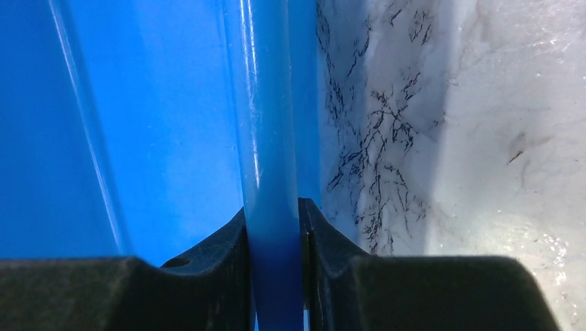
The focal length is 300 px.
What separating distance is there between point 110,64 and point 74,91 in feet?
0.154

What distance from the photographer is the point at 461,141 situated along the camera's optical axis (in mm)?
143

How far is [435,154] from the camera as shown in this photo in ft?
0.504

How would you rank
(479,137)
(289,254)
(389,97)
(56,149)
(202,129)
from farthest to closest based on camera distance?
(56,149) → (202,129) → (389,97) → (479,137) → (289,254)

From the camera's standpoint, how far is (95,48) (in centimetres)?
22.5

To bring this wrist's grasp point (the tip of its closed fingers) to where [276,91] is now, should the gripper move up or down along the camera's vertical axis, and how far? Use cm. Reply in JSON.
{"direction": "up", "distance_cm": 3.9}

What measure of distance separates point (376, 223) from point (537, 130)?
0.325 ft

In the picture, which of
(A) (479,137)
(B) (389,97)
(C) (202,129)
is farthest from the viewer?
(C) (202,129)

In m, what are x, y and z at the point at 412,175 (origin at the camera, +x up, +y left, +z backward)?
(-0.004, -0.065, -0.166)

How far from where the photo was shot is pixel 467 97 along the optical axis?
0.136 metres

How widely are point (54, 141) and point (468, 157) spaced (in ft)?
0.959

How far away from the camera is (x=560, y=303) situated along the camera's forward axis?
0.132 metres

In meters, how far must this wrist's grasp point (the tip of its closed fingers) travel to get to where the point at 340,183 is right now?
0.067

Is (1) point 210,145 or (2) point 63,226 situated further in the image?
(2) point 63,226

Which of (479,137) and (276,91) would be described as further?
(479,137)

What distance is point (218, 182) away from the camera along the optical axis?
0.754 ft

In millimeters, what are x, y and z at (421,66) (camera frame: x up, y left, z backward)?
(50, -62, -147)

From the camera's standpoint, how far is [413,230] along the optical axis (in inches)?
6.87

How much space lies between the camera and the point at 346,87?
0.593 feet

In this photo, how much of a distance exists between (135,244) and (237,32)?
0.266 meters

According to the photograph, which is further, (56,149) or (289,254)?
(56,149)

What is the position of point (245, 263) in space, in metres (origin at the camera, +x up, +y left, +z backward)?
(-0.023, 0.012, -0.072)

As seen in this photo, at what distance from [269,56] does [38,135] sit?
24.2cm

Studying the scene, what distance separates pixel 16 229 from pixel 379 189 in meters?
0.262

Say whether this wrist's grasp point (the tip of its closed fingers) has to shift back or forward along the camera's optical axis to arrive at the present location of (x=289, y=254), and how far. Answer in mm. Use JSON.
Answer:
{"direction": "back", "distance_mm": 70}

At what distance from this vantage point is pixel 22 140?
0.724 feet

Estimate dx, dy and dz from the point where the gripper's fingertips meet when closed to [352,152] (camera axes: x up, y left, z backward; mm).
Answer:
(28, -43, -42)
